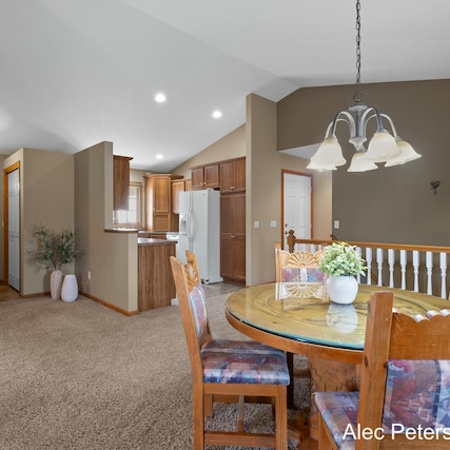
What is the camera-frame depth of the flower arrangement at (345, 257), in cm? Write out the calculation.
Edges: (319, 262), (366, 262)
Physical size parallel to the image plane: about 24.7 cm
Size in the image = 366 - 319 = 47 px
Focal length: about 330 px
Distance from the camera = focal length * physical size / size in the image = 330 * 24.7 / 47 = 173.4 cm
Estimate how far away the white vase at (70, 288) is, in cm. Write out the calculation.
Edges: (69, 274), (69, 302)
Physical size parallel to the image plane: about 39.6 cm
Size in the image = 302 - 274 = 28 px
Distance from the camera = focal length * physical size / size in the image = 330 * 39.6 / 28 = 466.7 cm
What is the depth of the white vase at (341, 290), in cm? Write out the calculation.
Edges: (326, 289), (358, 289)
Physical size parallel to the image plane: about 16.7 cm
Size in the image = 358 - 326 = 32 px
Distance from the camera = focal length * physical size / size in the image = 330 * 16.7 / 32 = 172.2 cm
